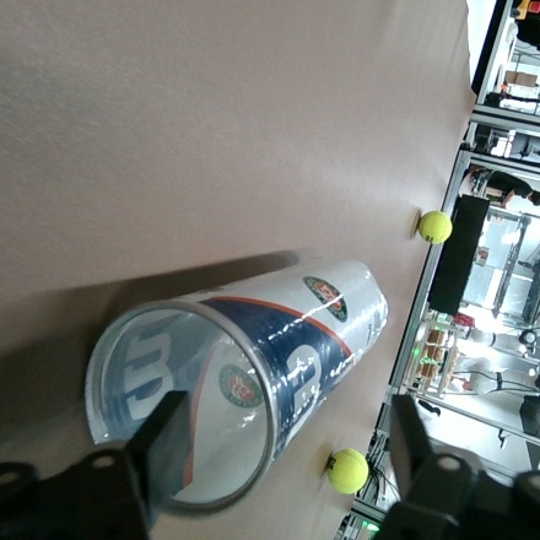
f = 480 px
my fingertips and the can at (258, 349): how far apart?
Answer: 1.2 inches
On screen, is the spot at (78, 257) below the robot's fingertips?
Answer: no
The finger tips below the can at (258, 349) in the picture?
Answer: yes
